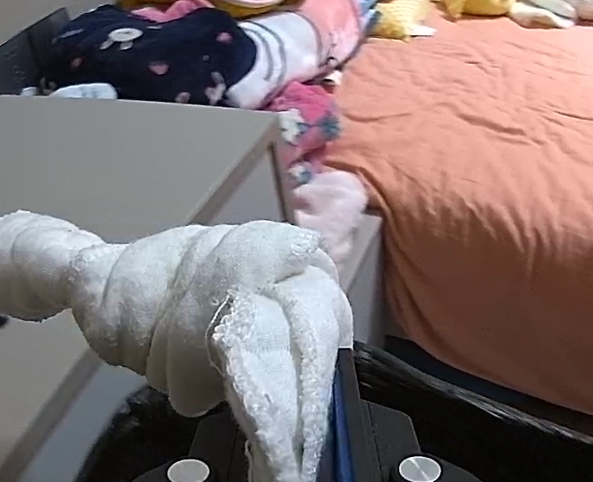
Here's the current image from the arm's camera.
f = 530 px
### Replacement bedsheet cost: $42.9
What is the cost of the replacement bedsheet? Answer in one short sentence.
The replacement bedsheet costs $42.9.

### How far is the spot at <9, 6> from me, looking through this camera?
63.4 centimeters.

### Tell me the distance from the viewpoint to the bin near <521, 426>.
26.7 centimeters.

### Is the camera more than 9.1 centimeters away from the knotted white cloth near <177, 297>?
Yes.

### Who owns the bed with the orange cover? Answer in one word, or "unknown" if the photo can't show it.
Unknown

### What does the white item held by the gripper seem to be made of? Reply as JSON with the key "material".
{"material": "fabric"}

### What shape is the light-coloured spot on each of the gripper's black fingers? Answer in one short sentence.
Each spot is round.

